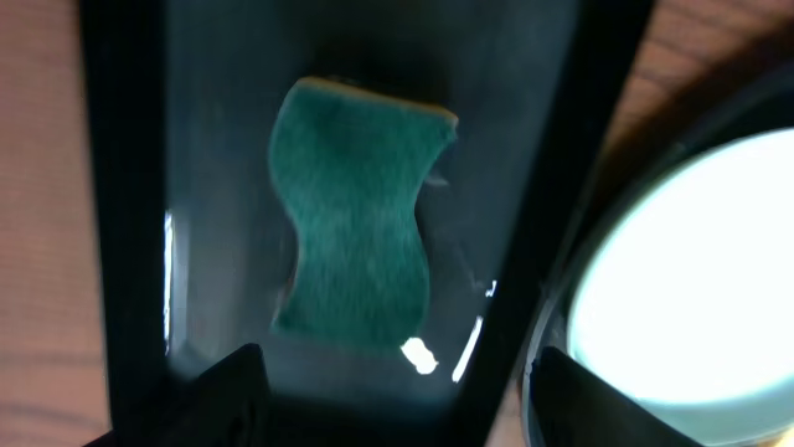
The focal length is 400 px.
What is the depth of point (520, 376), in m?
0.231
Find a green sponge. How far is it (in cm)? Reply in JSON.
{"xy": [360, 140], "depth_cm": 15.8}
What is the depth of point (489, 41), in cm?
17.2
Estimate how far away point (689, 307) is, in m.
0.223
